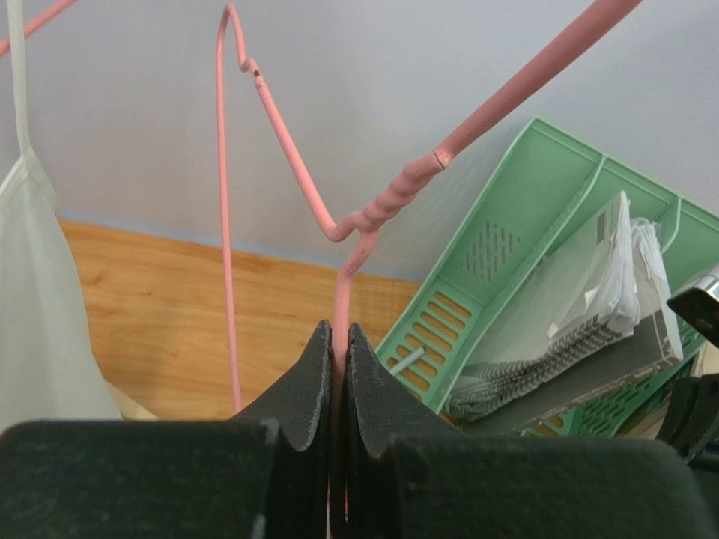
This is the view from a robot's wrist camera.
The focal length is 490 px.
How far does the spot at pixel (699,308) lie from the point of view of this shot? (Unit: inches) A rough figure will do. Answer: 10 in
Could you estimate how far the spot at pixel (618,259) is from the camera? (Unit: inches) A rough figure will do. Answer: 16 in
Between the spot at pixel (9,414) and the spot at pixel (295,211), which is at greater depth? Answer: the spot at pixel (295,211)
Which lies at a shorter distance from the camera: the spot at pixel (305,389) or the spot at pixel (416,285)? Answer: the spot at pixel (305,389)
